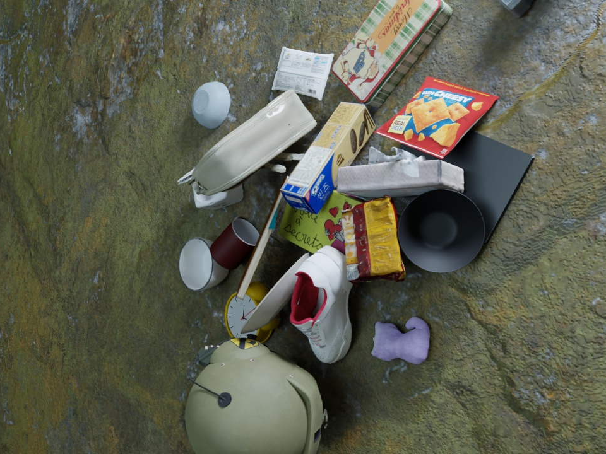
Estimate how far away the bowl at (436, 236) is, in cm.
87.9
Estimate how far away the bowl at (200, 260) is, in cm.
126.2
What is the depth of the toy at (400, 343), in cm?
95.6
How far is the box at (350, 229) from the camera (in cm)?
101.8
